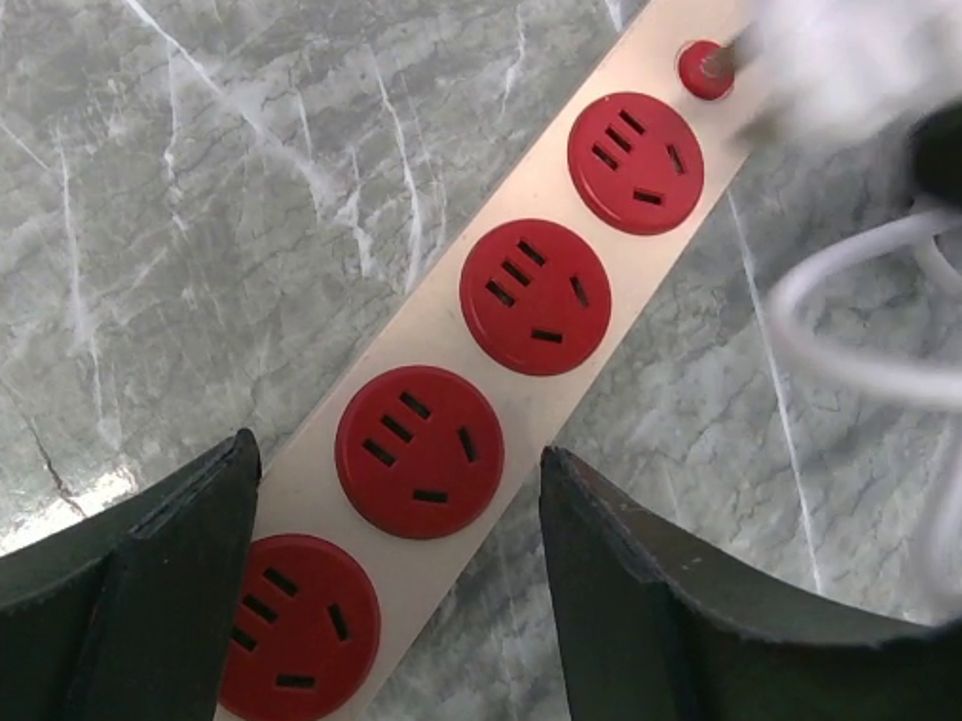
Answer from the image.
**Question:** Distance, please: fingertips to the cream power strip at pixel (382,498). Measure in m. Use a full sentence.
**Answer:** Measured from the fingertips, the cream power strip at pixel (382,498) is 0.011 metres away.

